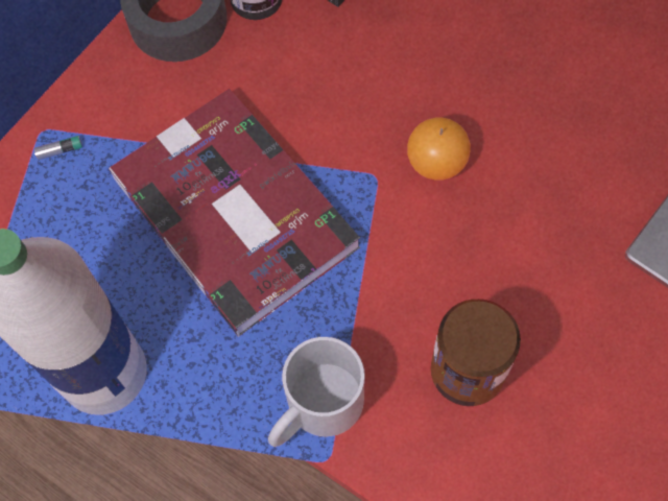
Query: What's the depth of the battery seen at (x=57, y=147) in this frame? Report lengths in millimeters. A rough figure will do.
Result: 1085 millimetres
Query: So how far away from us is the book seen at (x=235, y=211) in this picture? Report lengths in millimeters. A rough figure will do.
Result: 1034 millimetres
Query: please estimate depth for the mug seen at (x=321, y=389)
Report lengths in millimeters. A rough figure will do.
Result: 978 millimetres
